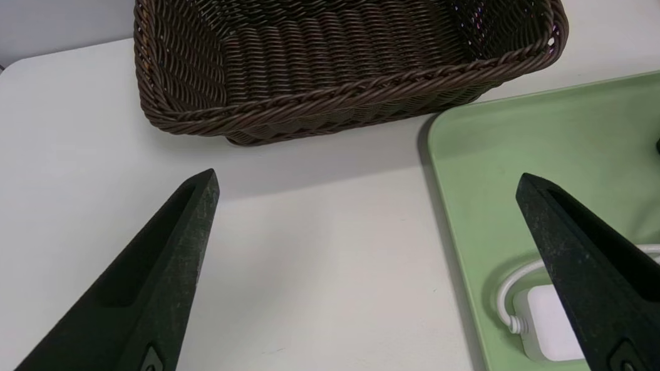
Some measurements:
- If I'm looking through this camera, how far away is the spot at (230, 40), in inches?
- 16.1 inches
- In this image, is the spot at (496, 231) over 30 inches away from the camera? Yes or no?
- no
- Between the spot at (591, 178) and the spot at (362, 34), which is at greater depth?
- the spot at (362, 34)
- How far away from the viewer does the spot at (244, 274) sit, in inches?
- 12.9 inches
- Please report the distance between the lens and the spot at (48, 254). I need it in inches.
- 14.0 inches
